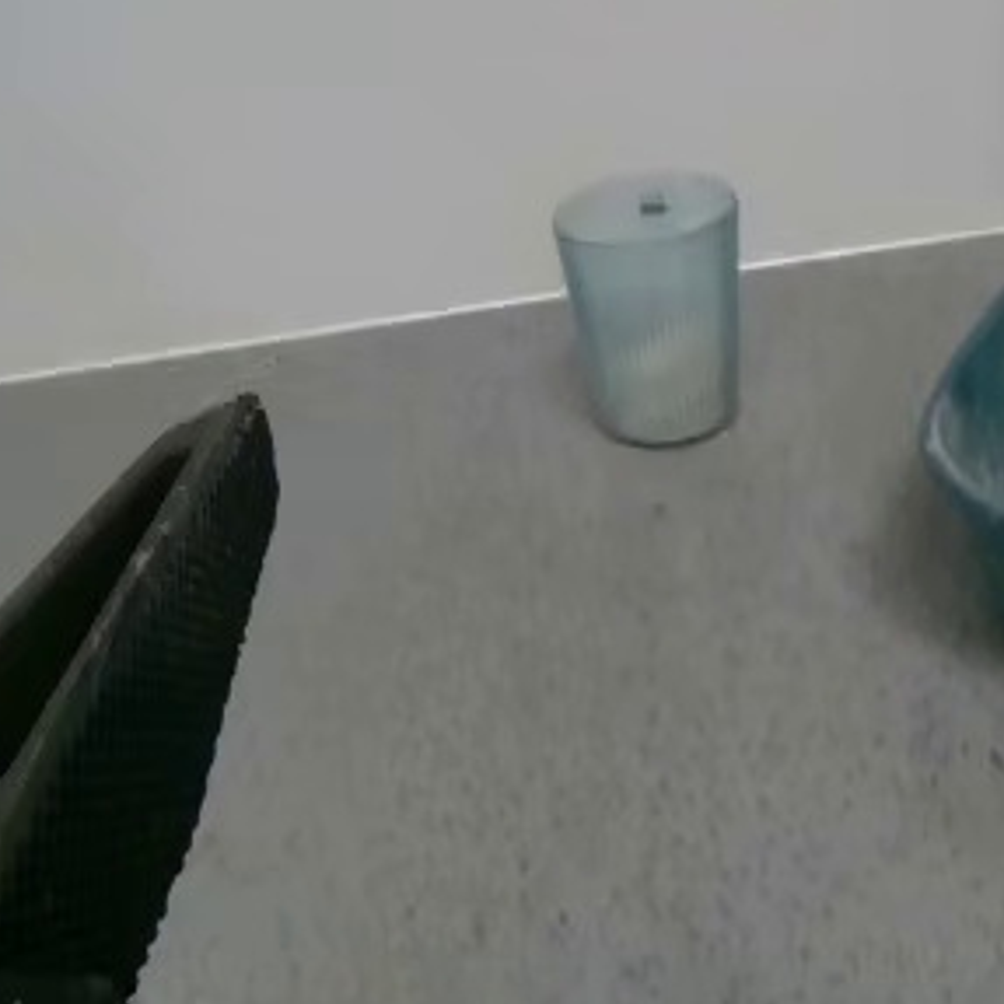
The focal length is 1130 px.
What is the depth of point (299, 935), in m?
0.348
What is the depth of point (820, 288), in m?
0.654
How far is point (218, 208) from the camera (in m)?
0.664
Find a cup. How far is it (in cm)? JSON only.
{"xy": [652, 306], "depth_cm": 49.4}
